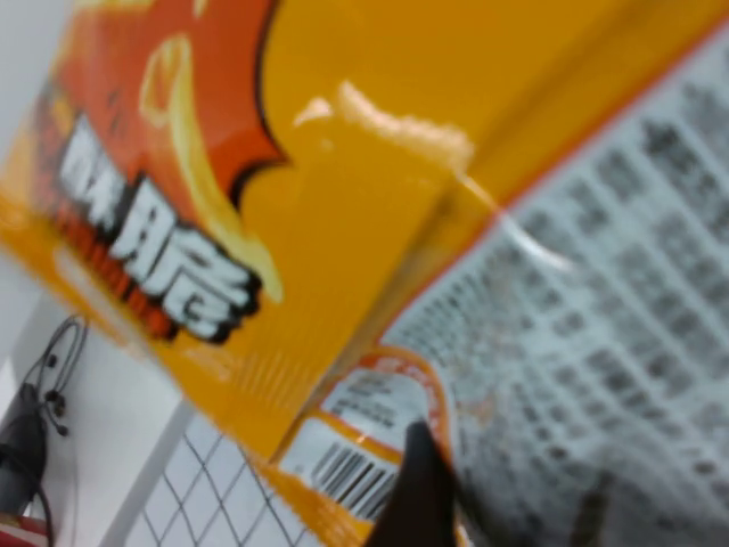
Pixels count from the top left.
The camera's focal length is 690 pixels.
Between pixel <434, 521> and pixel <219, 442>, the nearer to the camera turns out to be pixel <434, 521>.
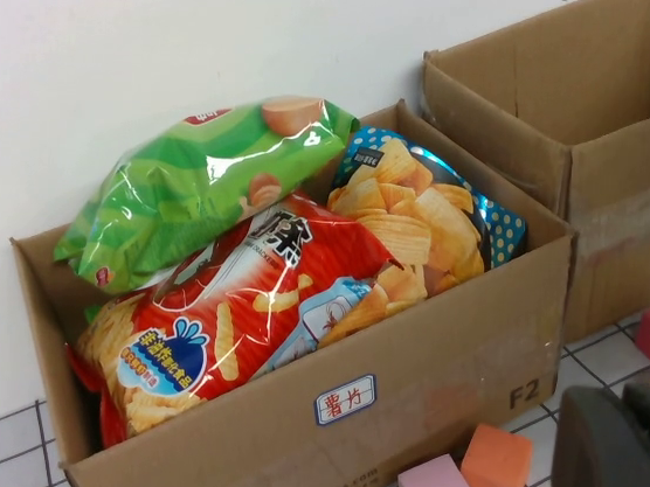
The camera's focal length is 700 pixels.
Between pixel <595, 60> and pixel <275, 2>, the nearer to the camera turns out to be pixel <275, 2>.
